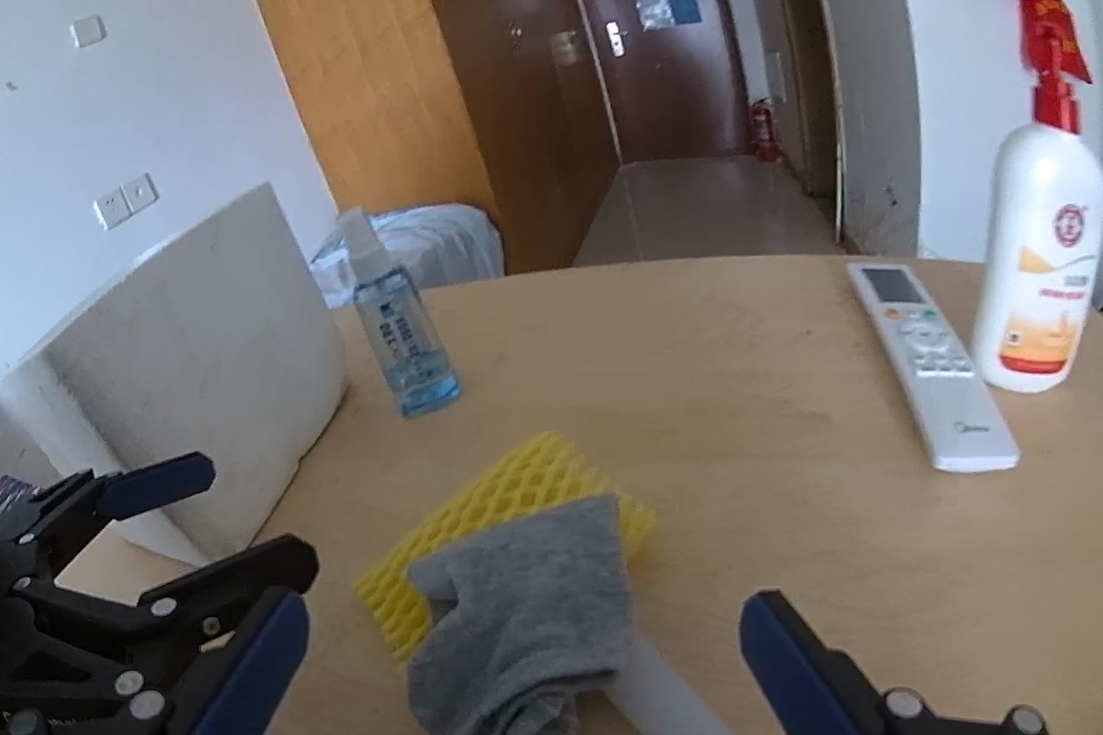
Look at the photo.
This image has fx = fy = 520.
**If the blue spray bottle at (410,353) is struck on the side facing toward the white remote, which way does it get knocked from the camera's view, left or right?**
left

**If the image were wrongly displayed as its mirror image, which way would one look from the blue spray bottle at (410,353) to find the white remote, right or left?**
left

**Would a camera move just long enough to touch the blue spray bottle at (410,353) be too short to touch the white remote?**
no

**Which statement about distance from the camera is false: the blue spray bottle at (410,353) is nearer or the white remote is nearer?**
the blue spray bottle is nearer

